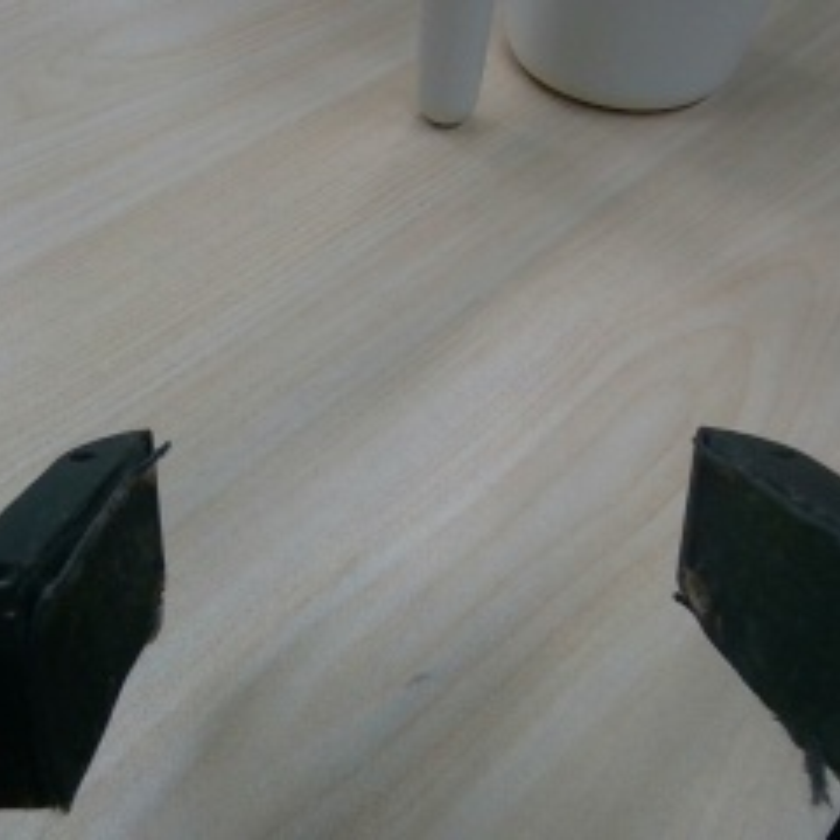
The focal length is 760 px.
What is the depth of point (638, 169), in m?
0.205
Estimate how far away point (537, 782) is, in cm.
11.8
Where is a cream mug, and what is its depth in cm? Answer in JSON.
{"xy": [628, 54], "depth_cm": 20.3}
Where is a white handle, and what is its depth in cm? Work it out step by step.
Pixel: (460, 75)
Opposite edges: (421, 59), (481, 64)
Apparent size = √((481 - 421)² + (64 - 59)²) = 60 px
Actual size ≈ 1.6 cm
Depth = focal length · actual size / apparent size = 760 · 1.6 / 60 = 20.3 cm
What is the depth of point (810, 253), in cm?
18.8
